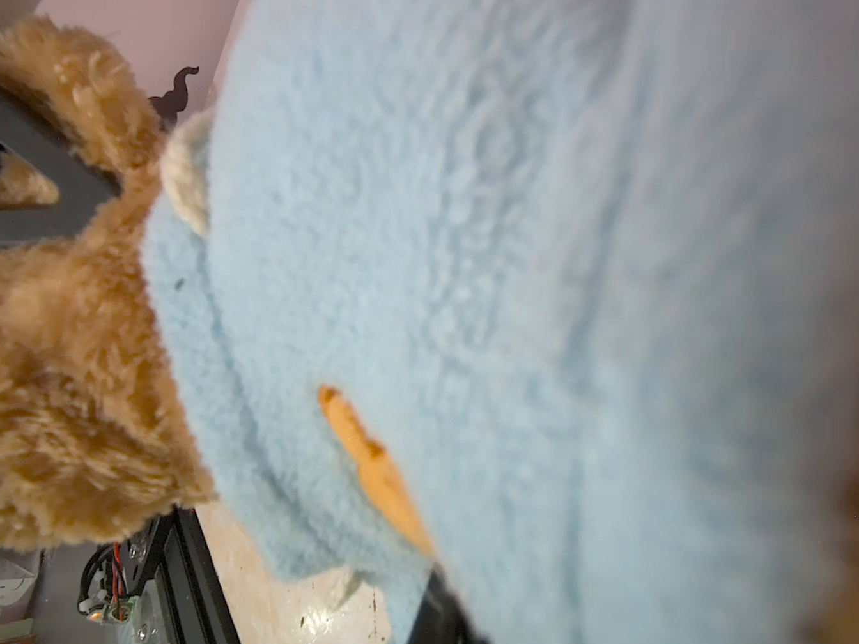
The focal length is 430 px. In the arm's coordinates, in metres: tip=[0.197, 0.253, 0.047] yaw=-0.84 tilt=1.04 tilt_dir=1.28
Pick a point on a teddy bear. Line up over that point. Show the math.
Teddy bear: at (47, 433)
Spot straight below the gripper: (546, 561)
Offset right in the image ≈ -0.076 m
Offset up in the image ≈ 0.031 m
Image right, in the arm's axes = (cos(yaw), sin(yaw)) = (cos(-0.84), sin(-0.84)) = (0.667, -0.745)
Image up, in the arm's axes = (-sin(yaw), cos(yaw)) = (0.745, 0.667)
Move = offset right * image right + offset up * image up = -0.076 * (0.667, -0.745) + 0.031 * (0.745, 0.667) = (-0.028, 0.077) m
New position = tip + move = (0.197, 0.253) + (-0.028, 0.077) = (0.169, 0.330) m
Distance to move = sqrt((-0.028)^2 + 0.077^2) = 0.082 m
Lined up already (within 0.02 m)? 0.082 >= 0.02, so no
